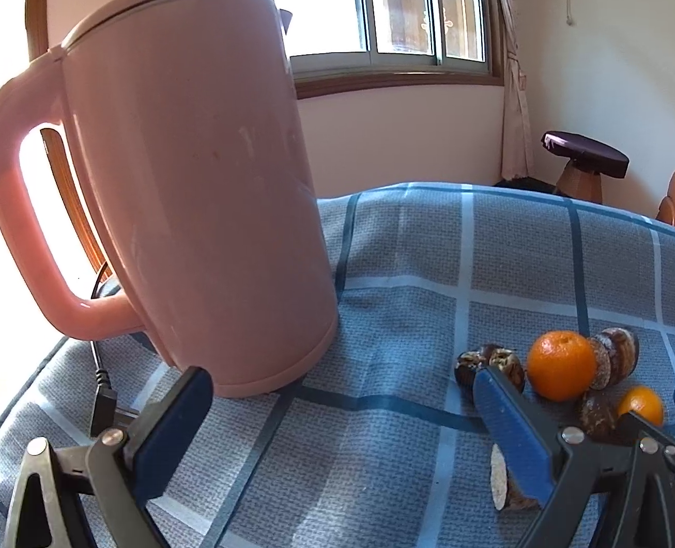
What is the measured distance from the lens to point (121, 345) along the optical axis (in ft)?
0.680

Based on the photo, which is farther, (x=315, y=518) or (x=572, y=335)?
(x=572, y=335)

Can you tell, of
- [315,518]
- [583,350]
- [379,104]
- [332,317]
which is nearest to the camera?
[315,518]

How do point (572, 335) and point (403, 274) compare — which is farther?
point (403, 274)

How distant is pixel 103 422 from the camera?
0.141 metres

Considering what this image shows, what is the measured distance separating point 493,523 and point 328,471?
0.092 metres

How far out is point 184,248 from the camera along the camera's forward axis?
13.4 cm

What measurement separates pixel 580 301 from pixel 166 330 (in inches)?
11.74

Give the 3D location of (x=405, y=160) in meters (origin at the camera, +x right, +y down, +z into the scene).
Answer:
(0.309, -0.518, 1.359)

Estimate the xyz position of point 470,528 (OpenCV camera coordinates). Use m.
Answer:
(0.064, 0.122, 0.105)

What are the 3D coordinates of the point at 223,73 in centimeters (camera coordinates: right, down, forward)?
(-4.7, -8.3, 10.6)

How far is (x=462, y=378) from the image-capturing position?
0.535 feet

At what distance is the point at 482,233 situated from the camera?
0.778 feet

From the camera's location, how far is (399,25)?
111.9 centimetres

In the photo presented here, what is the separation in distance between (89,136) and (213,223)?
0.074 meters

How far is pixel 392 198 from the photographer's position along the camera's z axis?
27.3 cm

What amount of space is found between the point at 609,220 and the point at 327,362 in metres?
0.282

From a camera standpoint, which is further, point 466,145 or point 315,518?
point 466,145

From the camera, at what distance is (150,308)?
15.4 centimetres

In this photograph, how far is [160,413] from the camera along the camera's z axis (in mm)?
76

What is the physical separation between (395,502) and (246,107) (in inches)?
7.67

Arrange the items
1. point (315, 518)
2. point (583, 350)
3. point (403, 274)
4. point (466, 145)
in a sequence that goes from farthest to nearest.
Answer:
point (466, 145)
point (403, 274)
point (583, 350)
point (315, 518)

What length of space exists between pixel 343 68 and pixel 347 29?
0.631 ft
